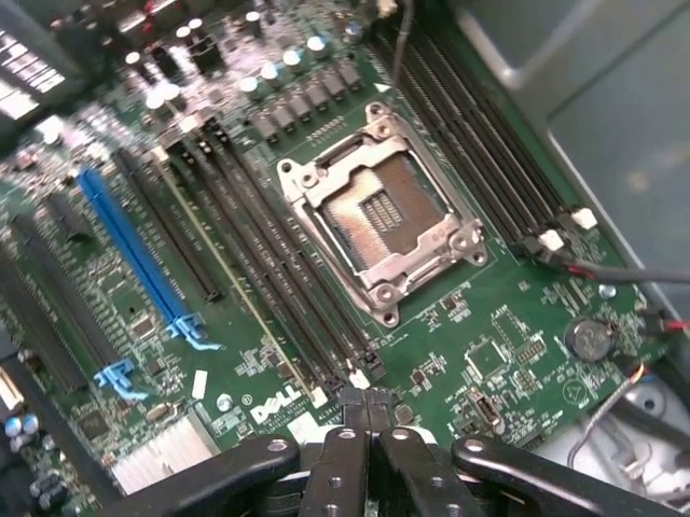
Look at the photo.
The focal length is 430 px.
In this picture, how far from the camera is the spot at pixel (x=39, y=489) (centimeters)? I'd say 20.2 cm.
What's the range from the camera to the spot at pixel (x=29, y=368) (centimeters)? 20.8 cm, roughly.
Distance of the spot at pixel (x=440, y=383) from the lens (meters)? 0.217 m, roughly.
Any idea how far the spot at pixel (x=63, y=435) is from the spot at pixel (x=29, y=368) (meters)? Straight line: 0.037 m.
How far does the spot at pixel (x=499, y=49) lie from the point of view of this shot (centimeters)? I'd estimate 22.0 cm.
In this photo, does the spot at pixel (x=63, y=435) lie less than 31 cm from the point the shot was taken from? Yes
